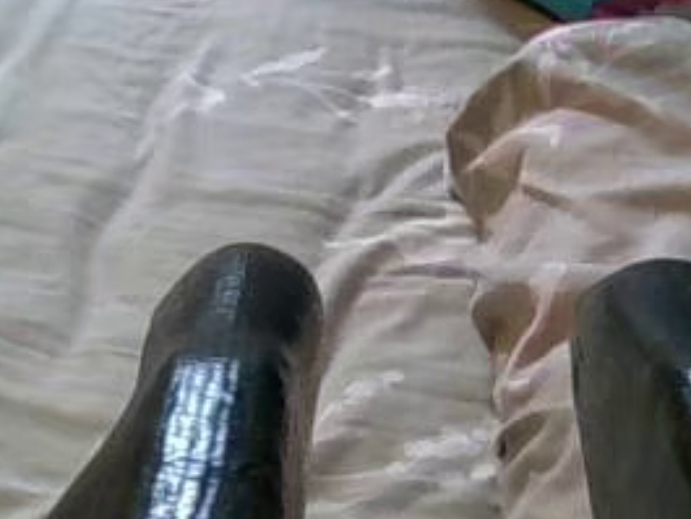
Q: Quick one: depth of the spot at (462, 24) in centimetres? Digits only.
A: 84.3
Q: Judging by depth only, is the spot at (3, 251) nearer to the viewer than the spot at (100, 87)? True or false?
A: True
Q: Give the depth of the spot at (142, 126) relative to the camera. Report lengths in centimetres. Digits only.
A: 74.2
Q: Depth estimate for the spot at (199, 92), please. Report lengths in centimetres. Digits only.
A: 77.5
Q: Is the spot at (53, 37) out past 60 cm from the camera? True or false?
A: True
Q: Tell me the distance between the camera and the spot at (308, 16). Report lengths in centimetres. Digits only.
A: 85.5
Q: what's the real distance the spot at (100, 87) to the spot at (199, 92)
Report lengths in centimetres. Digits only.
A: 7.4
Q: Estimate the true distance between the spot at (462, 24) and the spot at (53, 37). Report lengths in centimetres. Digits only.
A: 32.6
